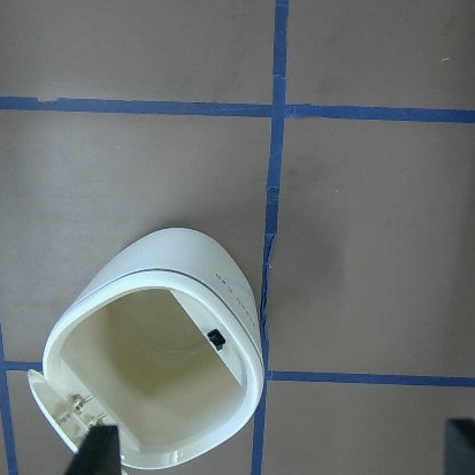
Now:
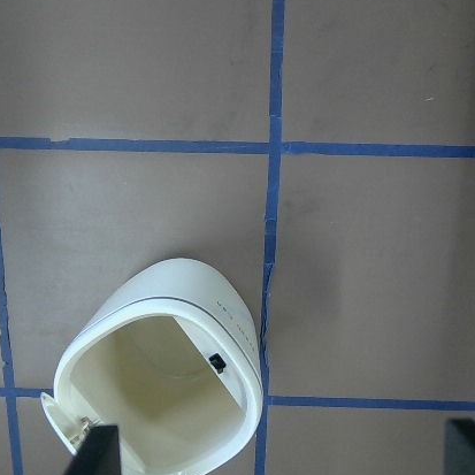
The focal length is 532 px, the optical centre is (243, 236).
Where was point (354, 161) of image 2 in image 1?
[363, 126]
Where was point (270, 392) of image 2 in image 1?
[270, 367]
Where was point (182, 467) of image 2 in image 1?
[178, 446]
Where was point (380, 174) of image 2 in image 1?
[389, 140]
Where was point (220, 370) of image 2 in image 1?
[219, 347]
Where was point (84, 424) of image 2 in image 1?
[76, 402]
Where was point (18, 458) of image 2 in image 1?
[10, 432]
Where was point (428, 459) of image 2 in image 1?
[430, 435]
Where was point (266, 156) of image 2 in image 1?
[268, 120]
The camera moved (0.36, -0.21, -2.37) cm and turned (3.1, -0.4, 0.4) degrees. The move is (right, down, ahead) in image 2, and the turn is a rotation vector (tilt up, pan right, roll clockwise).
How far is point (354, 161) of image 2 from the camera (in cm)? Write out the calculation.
Match in image 1: (363, 126)
Lens distortion: small
Corrected for the turn = (363, 126) rotated by (-3.1, 0.4, -0.4) degrees = (365, 155)
Parallax in x = 365 - 354 = 11 px
Pixels from centre = 365 - 243 = 122 px
Depth = (focal length · move right - pixels from centre · move ahead) / parallax = (532 · 0.36 - 122 · (-2.37)) / 11 = (191.52 - (-289.14)) / 11 = 480.66 / 11 = 43.7 cm
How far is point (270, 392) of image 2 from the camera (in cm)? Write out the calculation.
Match in image 1: (270, 367)
Lens distortion: small
Corrected for the turn = (270, 367) rotated by (-3.1, 0.4, -0.4) degrees = (275, 398)
Parallax in y = 398 - 392 = 6 px, too small to triangulate
Depth ≈ 50.3 cm
